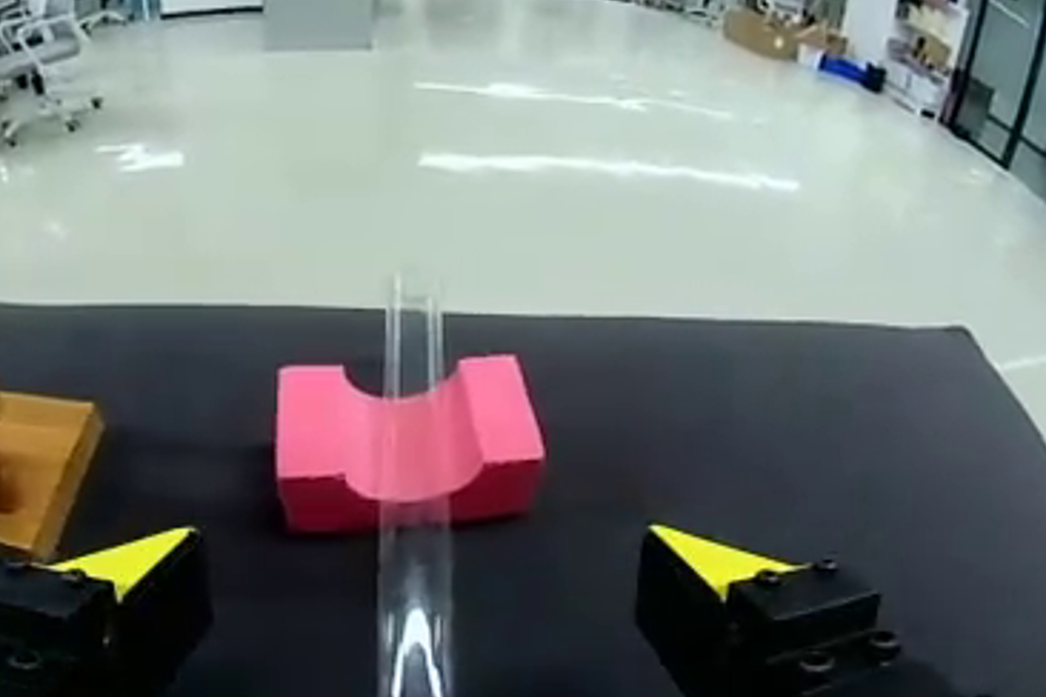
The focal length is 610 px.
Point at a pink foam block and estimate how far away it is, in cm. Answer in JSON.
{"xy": [461, 444], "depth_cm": 18.5}
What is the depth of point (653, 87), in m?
3.348
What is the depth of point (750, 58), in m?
4.384
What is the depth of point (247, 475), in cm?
20.4
